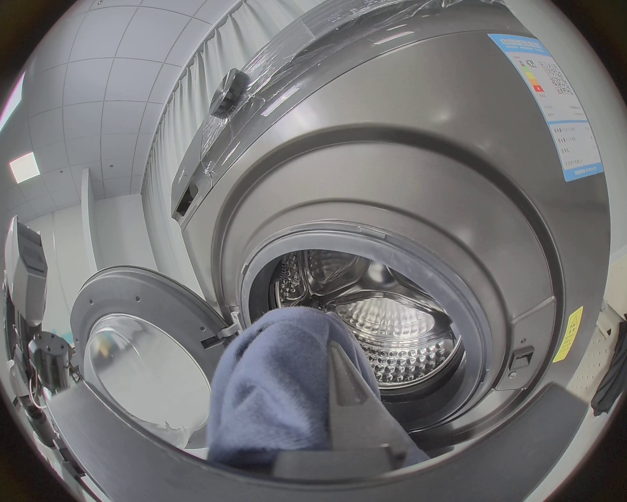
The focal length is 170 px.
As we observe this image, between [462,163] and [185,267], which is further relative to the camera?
[185,267]

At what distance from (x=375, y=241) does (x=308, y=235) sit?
5.6cm

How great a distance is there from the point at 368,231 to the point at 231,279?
0.749 feet

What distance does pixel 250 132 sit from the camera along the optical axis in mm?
138

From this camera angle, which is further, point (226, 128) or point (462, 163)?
point (226, 128)

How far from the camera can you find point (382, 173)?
10.5 centimetres

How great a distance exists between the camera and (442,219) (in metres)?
0.094

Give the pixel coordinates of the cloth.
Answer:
[280,385]

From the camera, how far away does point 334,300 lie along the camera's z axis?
1.728 feet

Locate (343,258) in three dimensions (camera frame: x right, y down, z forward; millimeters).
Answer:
(79, 21, 469)

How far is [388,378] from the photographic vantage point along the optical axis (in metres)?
0.329

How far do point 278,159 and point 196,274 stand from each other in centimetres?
31.9

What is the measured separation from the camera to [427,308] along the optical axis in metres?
0.380

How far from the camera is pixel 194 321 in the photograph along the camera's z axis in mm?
236

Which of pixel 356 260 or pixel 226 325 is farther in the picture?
pixel 356 260

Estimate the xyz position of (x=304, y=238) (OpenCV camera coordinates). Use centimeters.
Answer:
(-0.9, -1.1, 14.6)

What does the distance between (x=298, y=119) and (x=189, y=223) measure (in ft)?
0.909

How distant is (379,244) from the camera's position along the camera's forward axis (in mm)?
114
